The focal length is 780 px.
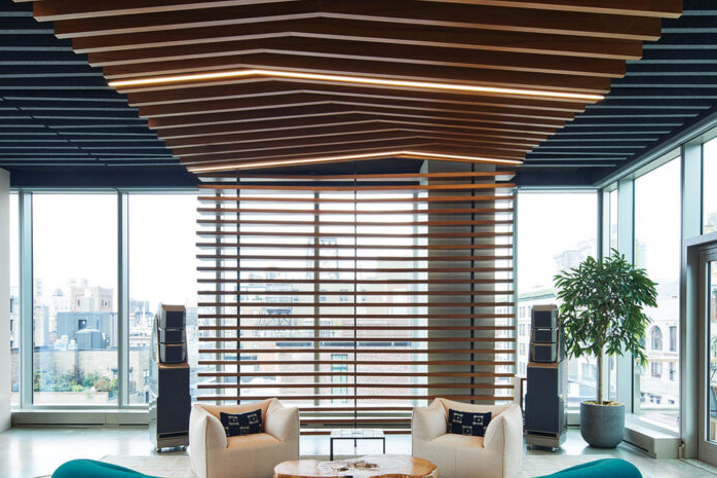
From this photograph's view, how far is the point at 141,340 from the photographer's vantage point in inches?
438

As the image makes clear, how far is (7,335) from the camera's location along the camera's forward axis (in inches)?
415

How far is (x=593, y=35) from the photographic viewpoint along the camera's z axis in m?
4.61

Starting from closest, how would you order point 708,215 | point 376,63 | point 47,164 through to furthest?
point 376,63 → point 708,215 → point 47,164

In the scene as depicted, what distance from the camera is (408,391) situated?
10.3m

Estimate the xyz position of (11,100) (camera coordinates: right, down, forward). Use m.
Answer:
(-3.05, -1.22, 6.86)

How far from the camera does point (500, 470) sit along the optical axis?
21.8 ft

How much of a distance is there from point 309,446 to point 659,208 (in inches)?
196

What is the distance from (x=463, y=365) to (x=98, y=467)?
7602 millimetres

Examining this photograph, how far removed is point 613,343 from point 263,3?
631cm

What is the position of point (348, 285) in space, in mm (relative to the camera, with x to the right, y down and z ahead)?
(-127, 601, 10264)

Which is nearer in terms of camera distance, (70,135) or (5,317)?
(70,135)

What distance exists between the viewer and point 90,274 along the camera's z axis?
36.3 feet

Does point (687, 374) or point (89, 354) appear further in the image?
point (89, 354)

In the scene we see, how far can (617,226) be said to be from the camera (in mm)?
10646

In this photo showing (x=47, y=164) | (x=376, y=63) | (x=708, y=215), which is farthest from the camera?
(x=47, y=164)

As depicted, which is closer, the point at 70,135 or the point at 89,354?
the point at 70,135

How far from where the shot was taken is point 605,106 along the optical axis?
721cm

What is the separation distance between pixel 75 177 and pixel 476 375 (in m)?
6.08

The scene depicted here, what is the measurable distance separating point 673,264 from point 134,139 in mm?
6221

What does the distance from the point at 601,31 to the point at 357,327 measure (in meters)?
5.27

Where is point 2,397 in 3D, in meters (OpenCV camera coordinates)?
(-4.70, 2.09, 10.41)

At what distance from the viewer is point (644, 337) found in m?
9.07
